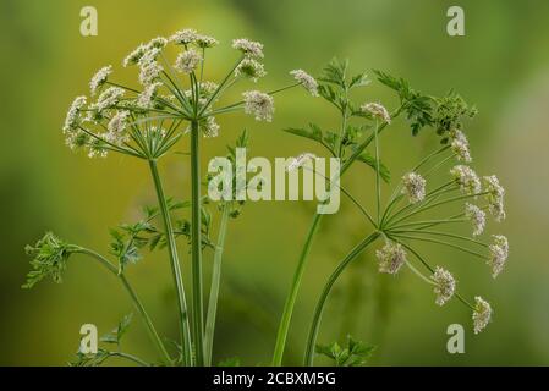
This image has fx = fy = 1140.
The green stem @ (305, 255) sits 69.0 cm from the camera.
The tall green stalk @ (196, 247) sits 66.1 cm from the camera.
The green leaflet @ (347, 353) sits 67.9 cm from the camera.
